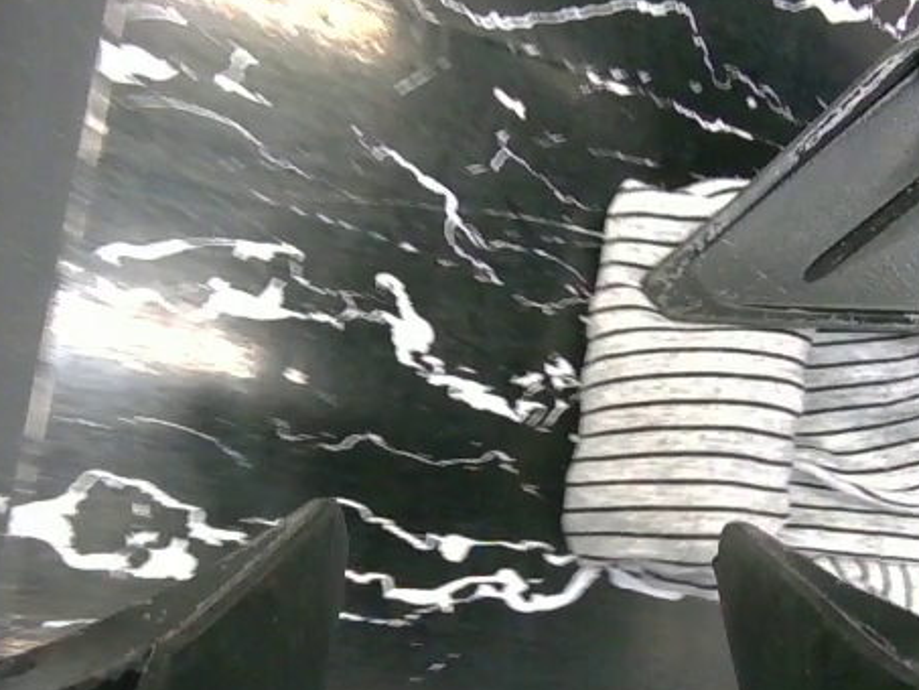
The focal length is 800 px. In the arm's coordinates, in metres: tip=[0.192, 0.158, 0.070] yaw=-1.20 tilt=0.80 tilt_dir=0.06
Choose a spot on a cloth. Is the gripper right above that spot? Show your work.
Cloth: at (818, 394)
Where the gripper would land: (453, 484)
Error right in the picture ≈ 0.094 m
Error up in the picture ≈ 0.022 m
Picture right, in the arm's axes = (cos(yaw), sin(yaw)) = (cos(-1.20), sin(-1.20)) = (0.362, -0.932)
Picture up, in the arm's axes = (-sin(yaw), cos(yaw)) = (0.932, 0.362)
Move = error right × picture right + error up × picture up = 0.094 × (0.362, -0.932) + 0.022 × (0.932, 0.362) = (0.055, -0.080) m
Goal = tip + move = (0.192, 0.158) + (0.055, -0.080) = (0.247, 0.078) m
Distance to move = √(0.055² + (-0.080)²) = 0.097 m
Lined up (within 0.02 m)? 0.097 ≥ 0.02, so no
